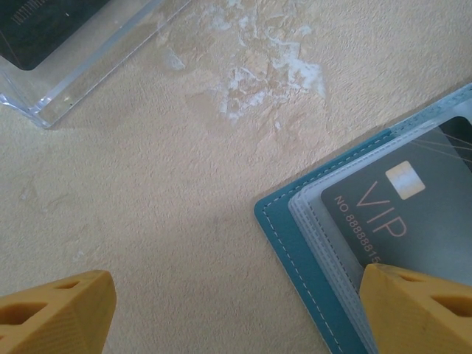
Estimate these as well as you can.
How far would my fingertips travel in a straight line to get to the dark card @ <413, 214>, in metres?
About 0.062 m.
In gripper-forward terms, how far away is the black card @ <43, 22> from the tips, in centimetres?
About 5.2 cm.
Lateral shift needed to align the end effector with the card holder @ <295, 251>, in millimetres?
Right 22 mm.
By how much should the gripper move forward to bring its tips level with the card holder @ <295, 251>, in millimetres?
About 12 mm.
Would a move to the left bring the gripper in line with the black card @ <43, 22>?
Yes.
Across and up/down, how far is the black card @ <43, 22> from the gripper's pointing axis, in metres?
Left 0.072 m / up 0.077 m.
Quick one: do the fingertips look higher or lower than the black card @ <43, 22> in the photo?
Lower.
